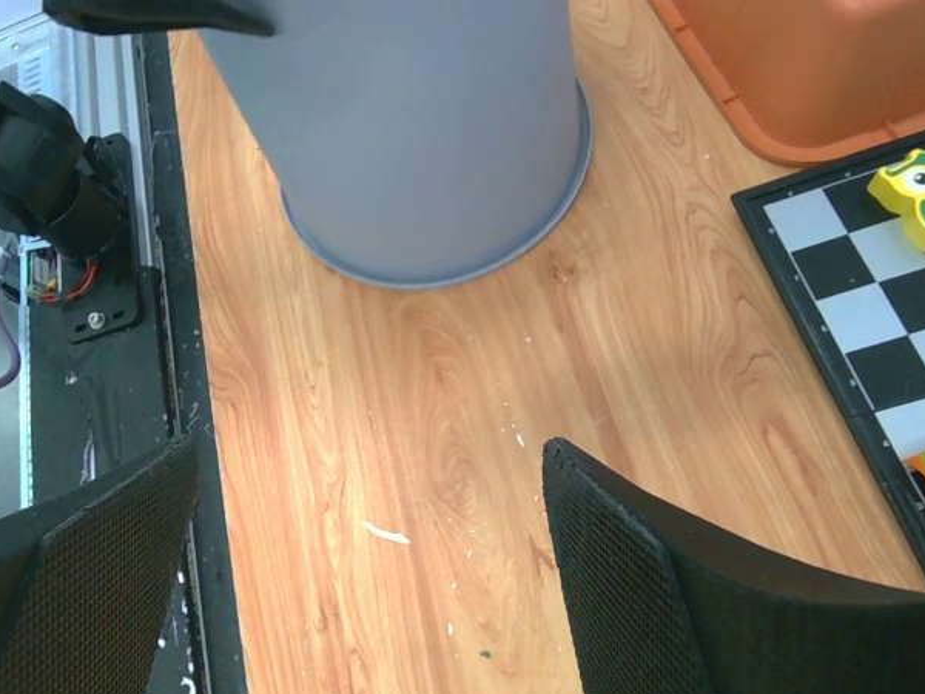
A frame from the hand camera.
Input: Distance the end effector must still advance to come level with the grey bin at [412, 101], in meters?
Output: 0.230 meters more.
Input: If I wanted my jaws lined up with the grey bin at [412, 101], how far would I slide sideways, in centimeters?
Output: Just about 1.4 centimeters to the right.
